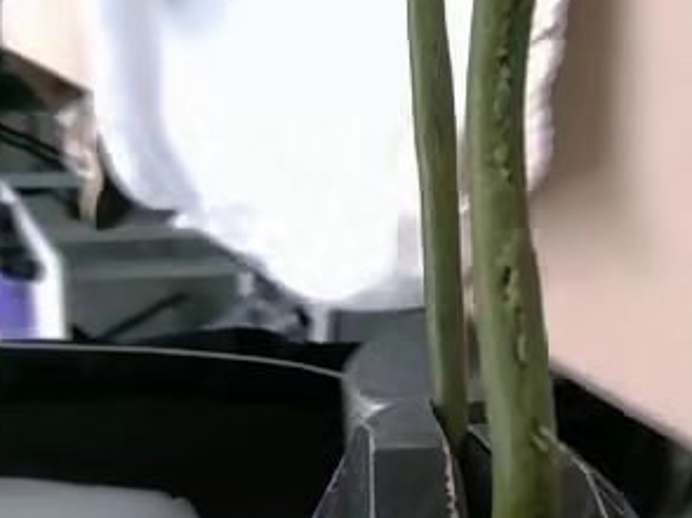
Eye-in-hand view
(1) How far back from the lens is the surface at x=667, y=340 (millimetres)? A rough figure will do. Digits only.
Solution: 159
(2) Distance from the surface at x=205, y=74 to the surface at x=667, y=340 (millimetres)? A rough figure will do. Digits only.
Solution: 216
(3) Is the surface at x=165, y=45 further back in the scene than the surface at x=608, y=260?
Solution: Yes
